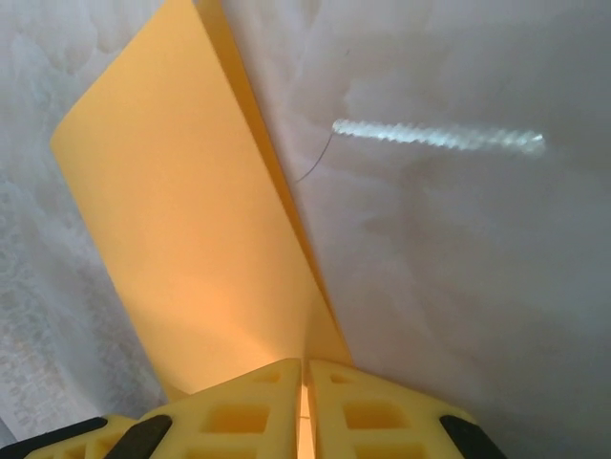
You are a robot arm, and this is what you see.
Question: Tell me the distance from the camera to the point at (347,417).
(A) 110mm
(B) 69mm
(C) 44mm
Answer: B

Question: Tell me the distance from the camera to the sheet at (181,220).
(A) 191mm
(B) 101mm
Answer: B

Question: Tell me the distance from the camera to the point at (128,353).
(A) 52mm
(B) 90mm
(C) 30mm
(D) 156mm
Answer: D

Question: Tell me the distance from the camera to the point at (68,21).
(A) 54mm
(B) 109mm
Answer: B

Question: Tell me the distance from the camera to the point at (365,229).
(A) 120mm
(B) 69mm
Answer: B

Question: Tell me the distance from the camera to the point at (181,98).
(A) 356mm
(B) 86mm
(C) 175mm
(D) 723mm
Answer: B

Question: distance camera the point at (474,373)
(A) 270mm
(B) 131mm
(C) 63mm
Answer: C

